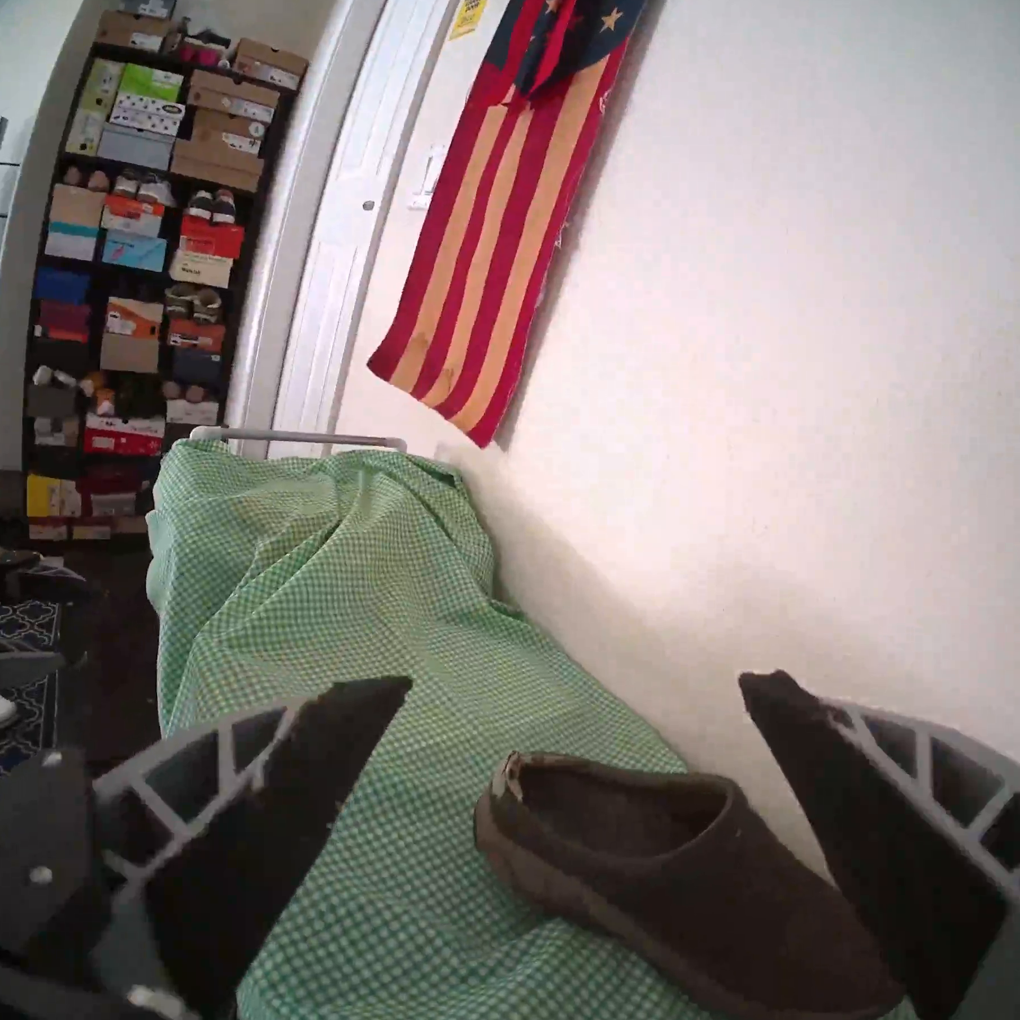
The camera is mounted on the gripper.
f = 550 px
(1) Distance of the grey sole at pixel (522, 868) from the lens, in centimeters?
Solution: 28.2
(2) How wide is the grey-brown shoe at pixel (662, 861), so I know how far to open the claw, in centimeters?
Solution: 9.6
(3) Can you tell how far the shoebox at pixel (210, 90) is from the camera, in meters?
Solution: 1.432
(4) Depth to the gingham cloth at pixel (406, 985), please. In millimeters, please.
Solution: 223
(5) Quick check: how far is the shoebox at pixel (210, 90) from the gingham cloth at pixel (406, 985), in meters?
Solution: 2.330
